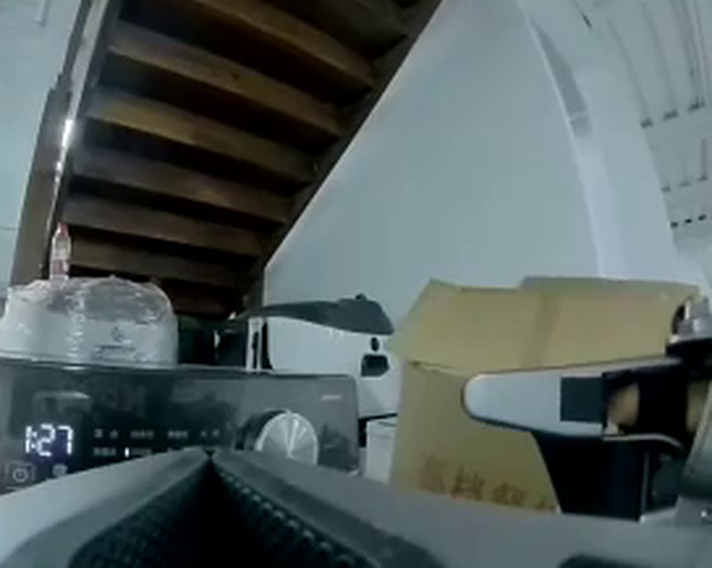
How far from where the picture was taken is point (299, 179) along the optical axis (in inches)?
77.63

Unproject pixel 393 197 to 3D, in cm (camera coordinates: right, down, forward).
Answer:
(17.9, -38.7, 184.0)

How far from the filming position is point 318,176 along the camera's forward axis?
201.0 centimetres

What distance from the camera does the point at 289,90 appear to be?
165.4 cm

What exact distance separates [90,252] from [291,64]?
4.487ft

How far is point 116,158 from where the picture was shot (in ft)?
4.757

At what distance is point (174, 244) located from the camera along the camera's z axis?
2.009 meters

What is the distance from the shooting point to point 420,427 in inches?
34.95

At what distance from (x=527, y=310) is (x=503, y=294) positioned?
0.080 meters

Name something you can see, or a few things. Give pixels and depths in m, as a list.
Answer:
- dial (286, 435): 0.302 m

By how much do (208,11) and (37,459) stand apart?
1512mm

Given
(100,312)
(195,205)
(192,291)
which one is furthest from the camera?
(192,291)

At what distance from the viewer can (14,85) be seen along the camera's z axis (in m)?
1.641

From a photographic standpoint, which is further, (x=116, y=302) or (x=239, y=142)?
(x=239, y=142)

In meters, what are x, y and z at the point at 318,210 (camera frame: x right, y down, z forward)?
(-0.197, -0.401, 2.171)

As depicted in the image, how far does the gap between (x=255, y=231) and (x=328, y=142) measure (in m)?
0.674

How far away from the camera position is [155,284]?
197.2cm

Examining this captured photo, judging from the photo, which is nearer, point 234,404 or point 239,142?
point 234,404
